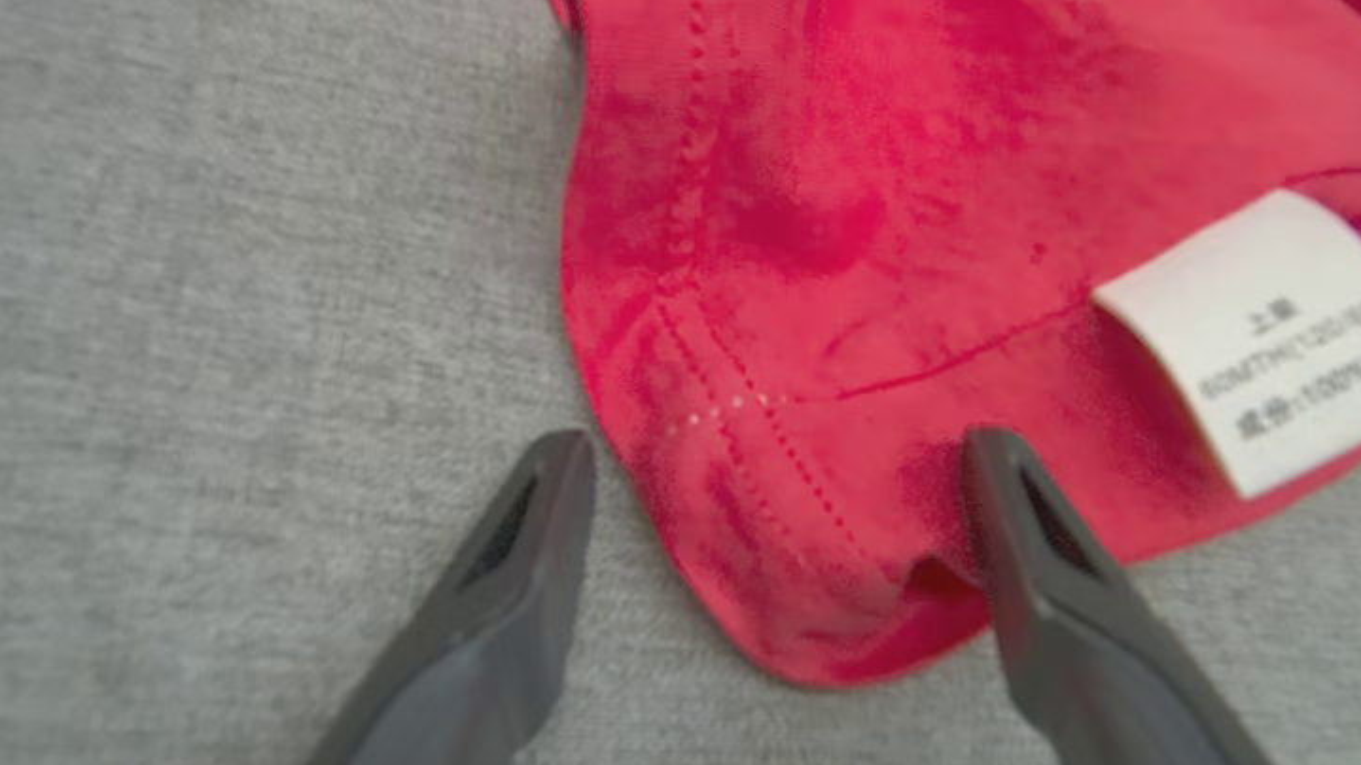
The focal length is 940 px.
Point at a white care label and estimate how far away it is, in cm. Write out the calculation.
Position in the image: (1276, 317)
Endpoints: (1215, 224), (1343, 452)
Apparent size = √((1343 − 1215)² + (452 − 224)²) = 261 px
Physical size ≈ 2.9 cm
Depth = focal length × physical size / apparent size = 940 × 2.9 / 261 = 10.4 cm
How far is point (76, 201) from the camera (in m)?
0.093
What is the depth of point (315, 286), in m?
0.098
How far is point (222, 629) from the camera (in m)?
0.081
